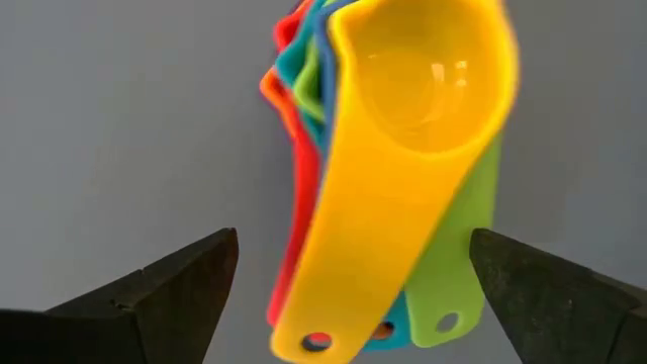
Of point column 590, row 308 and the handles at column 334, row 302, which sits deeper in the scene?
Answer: The handles at column 334, row 302
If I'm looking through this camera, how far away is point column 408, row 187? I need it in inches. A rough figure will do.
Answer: 4 in
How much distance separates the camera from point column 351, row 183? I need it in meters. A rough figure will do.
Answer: 0.09 m
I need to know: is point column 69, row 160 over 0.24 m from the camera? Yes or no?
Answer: No
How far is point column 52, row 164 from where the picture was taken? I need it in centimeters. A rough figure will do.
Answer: 16 cm
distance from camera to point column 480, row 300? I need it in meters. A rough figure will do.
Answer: 0.13 m
